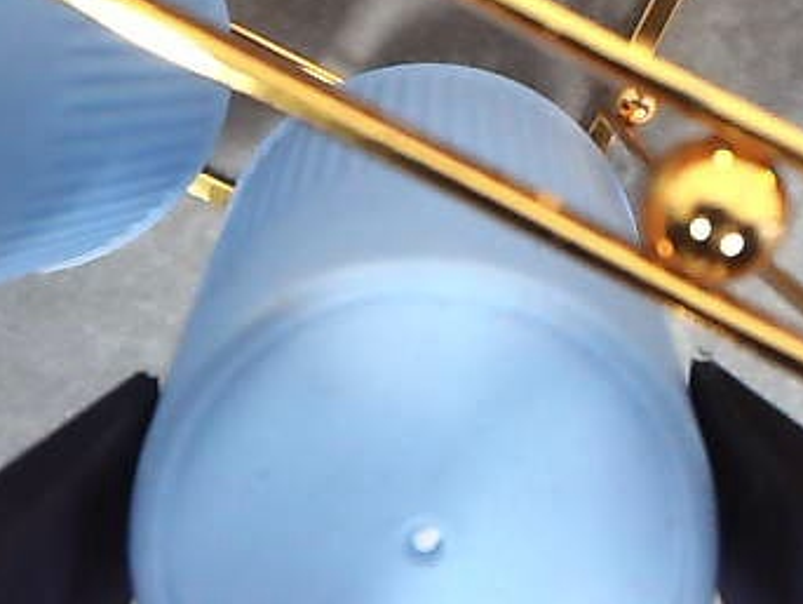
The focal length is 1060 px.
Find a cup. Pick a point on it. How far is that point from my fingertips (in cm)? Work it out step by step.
Where the fingertips would meet: pixel (428, 406), depth ≈ 12.3 cm
Cup: pixel (426, 497), depth ≈ 9.7 cm
Ahead = object depth - fingertip depth = 9.7 - 12.3 = -2.6 cm
Right of the fingertips ≈ 0.0 cm
Down from the fingertips ≈ 0.2 cm
Distance = √(ahead² + right² + down²) = √((-2.6)² + 0.0² + 0.2²) = 2.6 cm
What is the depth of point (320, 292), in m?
0.094
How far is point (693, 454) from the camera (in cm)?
9.8
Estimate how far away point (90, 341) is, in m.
0.252
